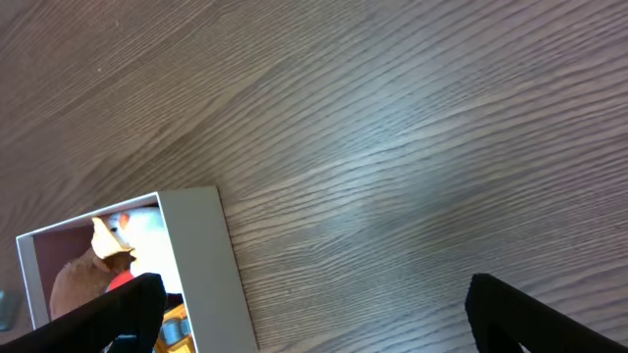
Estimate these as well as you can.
Q1. how far the brown plush from gripper fingers
Reply in plain English.
A1. Straight-line range from the fingertips to the brown plush: 342 mm.

